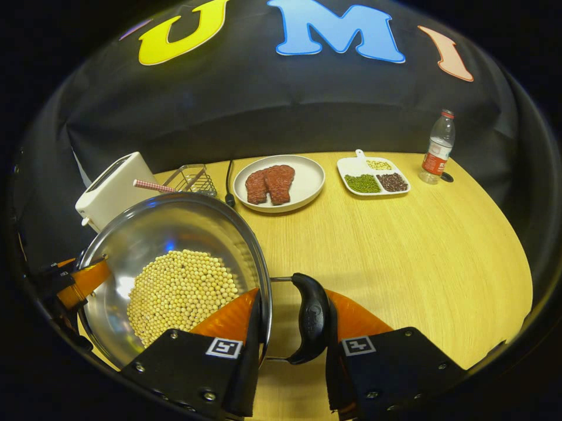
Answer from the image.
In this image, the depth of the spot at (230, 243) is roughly 8 inches.
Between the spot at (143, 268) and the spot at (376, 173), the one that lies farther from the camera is the spot at (376, 173).
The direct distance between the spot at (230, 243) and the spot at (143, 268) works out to 6 inches.
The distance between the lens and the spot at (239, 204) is 16 inches.
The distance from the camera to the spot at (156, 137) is 19 inches.
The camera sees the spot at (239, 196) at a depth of 15 inches.
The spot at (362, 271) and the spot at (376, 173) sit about 11 inches from each other.
